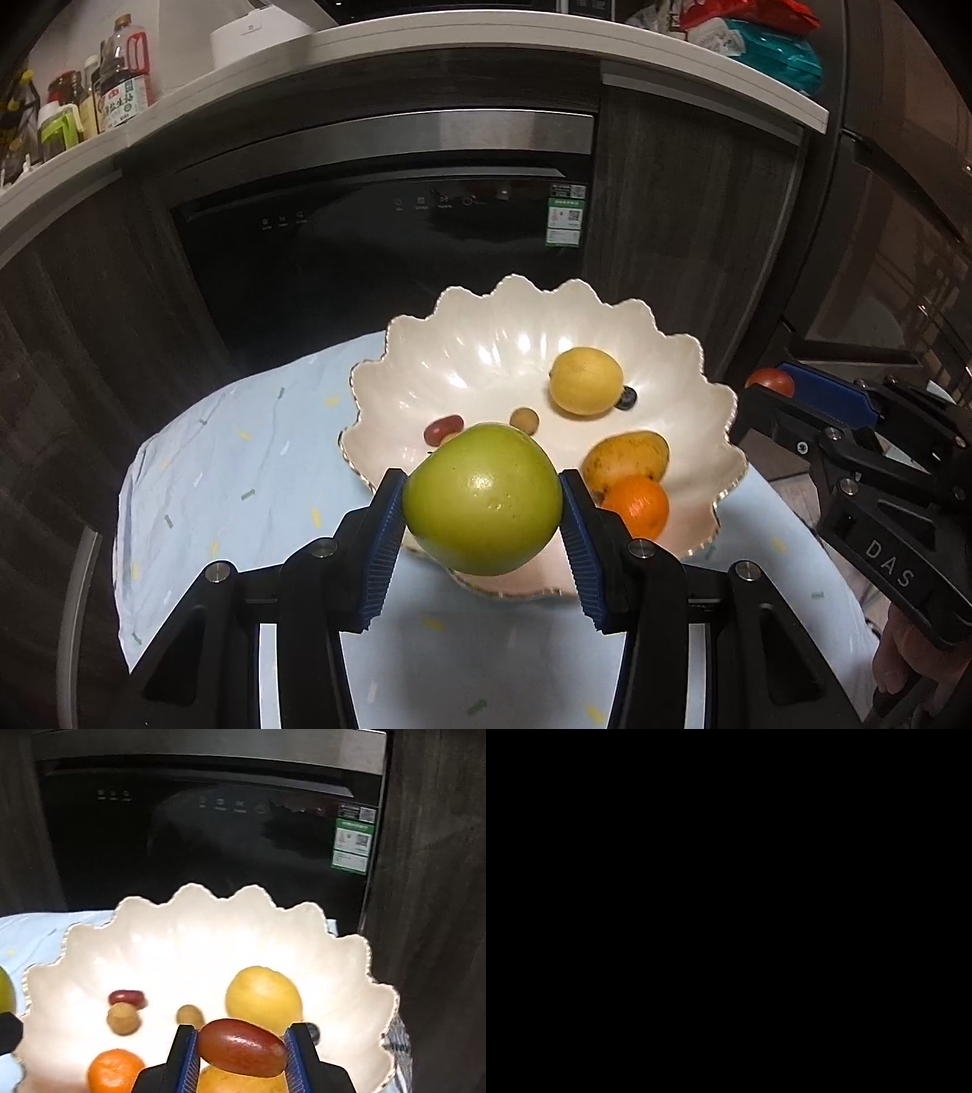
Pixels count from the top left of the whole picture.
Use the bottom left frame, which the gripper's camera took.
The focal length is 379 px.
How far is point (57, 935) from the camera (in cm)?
42.5
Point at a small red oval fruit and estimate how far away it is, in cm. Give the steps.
Location: (243, 1047)
Edges: (235, 1074), (249, 1023)
Apparent size = sqrt((249 - 235)**2 + (1074 - 1023)**2) = 53 px
True size ~ 1.7 cm
Depth = focal length * true size / apparent size = 379 * 1.7 / 53 = 12.2 cm
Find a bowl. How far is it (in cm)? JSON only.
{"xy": [210, 931], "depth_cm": 36.9}
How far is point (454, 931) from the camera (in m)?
0.427
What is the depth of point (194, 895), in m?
0.373
